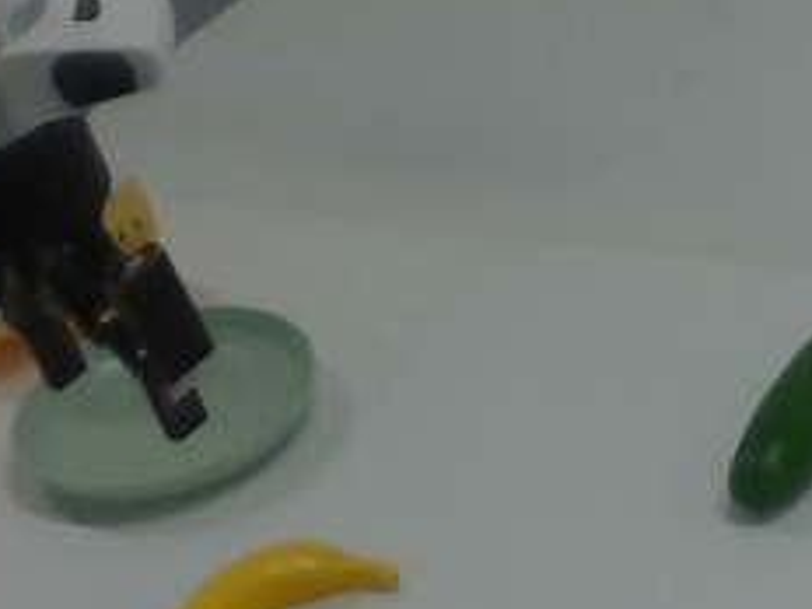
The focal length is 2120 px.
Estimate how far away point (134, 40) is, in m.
0.863
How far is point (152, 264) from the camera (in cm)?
90.9
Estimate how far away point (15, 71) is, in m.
0.856
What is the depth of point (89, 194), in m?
0.915
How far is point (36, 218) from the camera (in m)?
0.901
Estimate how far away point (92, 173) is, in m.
0.917
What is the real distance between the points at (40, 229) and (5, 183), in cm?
2.6
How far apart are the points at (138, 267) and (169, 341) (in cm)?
5.3
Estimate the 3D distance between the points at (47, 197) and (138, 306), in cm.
5.9
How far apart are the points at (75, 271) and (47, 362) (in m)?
0.111
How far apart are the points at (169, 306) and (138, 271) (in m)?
0.023
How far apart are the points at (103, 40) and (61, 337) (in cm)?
20.9
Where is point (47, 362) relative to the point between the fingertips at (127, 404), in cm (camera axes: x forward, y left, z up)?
1.4, 4.1, 2.0
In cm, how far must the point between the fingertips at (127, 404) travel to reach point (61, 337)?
5.0
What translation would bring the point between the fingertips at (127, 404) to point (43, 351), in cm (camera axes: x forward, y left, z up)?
1.1, 4.2, 2.5
